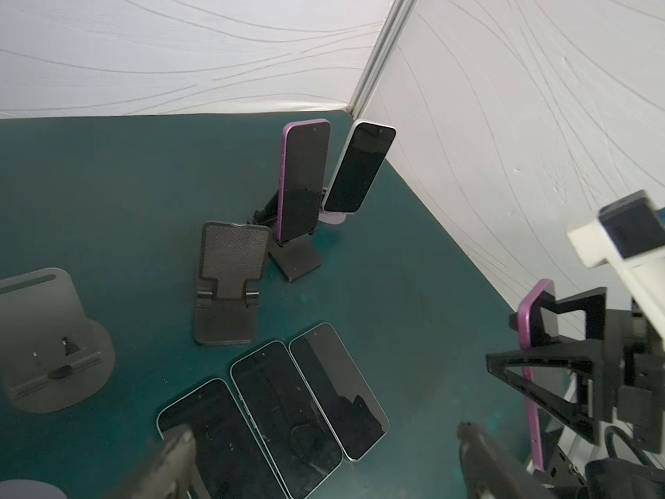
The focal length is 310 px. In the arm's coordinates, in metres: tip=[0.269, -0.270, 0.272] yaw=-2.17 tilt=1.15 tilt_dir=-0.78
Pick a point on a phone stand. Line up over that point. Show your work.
Phone stand: pixel (51, 348)
Where the gripper would land: (216, 497)
Error right in the image ~ -0.151 m
Error up in the image ~ 0.087 m
Image right, in the arm's axes = (cos(yaw), sin(yaw)) = (cos(-2.17), sin(-2.17)) = (-0.564, -0.826)
Image up, in the arm's axes = (-sin(yaw), cos(yaw)) = (0.826, -0.564)
Move = error right * image right + error up * image up = -0.151 * (-0.564, -0.826) + 0.087 * (0.826, -0.564) = (0.157, 0.076) m
Goal = tip + move = (0.269, -0.270) + (0.157, 0.076) = (0.426, -0.194) m
Distance to move = sqrt(0.157**2 + 0.076**2) = 0.174 m
Already lined up (within 0.02 m)? 0.174 >= 0.02, so no
